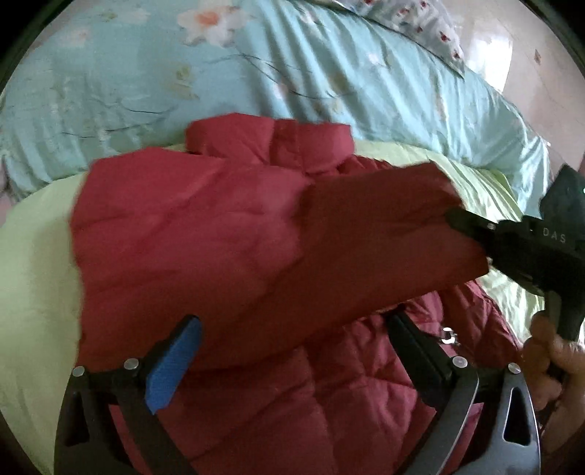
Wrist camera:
How far is pixel (413, 355) from me, looking through this camera? Tell me briefly. Answer: The range from the camera to pixel (413, 355) is 7.4 centimetres.
Please give distance of pixel (374, 119) from pixel (303, 60). Tell me briefly. Answer: The actual distance between pixel (374, 119) and pixel (303, 60) is close to 18.0 centimetres.
Pixel (409, 349) is how far from the camera? Tell me briefly. Answer: Relative to the camera, pixel (409, 349) sits at a depth of 7.8 centimetres.
Report the depth value at pixel (417, 70). Tell me briefly. Answer: Along the camera's viewing axis, pixel (417, 70) is 33.5 centimetres out.
